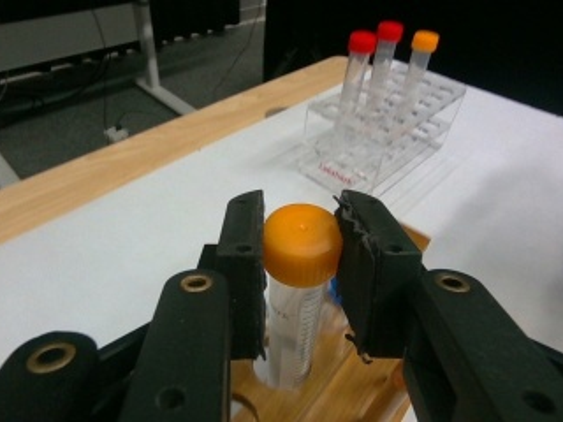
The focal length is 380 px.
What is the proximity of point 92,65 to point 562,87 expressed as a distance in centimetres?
203.9

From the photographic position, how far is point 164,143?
436 millimetres

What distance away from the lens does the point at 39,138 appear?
1456mm

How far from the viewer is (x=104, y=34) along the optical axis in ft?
5.091

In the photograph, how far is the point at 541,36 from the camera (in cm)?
79.6

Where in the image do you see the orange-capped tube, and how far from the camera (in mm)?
(299, 291), 91 mm

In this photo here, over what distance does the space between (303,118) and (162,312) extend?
42.4cm

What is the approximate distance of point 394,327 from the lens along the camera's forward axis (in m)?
0.080

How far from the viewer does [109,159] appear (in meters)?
0.405

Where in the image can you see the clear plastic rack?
(386, 132)

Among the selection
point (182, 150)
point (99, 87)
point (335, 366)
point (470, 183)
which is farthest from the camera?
point (99, 87)

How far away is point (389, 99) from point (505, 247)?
165 mm

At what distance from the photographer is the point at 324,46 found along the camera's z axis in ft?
4.627

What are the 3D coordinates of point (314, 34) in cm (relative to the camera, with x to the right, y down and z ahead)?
(12.1, -66.3, 143.5)

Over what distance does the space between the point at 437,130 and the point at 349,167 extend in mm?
124

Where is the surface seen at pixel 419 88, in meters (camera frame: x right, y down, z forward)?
(0.135, -0.120, 0.379)

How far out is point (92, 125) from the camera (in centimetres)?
155.2

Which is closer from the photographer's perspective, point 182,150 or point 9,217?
point 9,217

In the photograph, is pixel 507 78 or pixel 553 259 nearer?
pixel 553 259
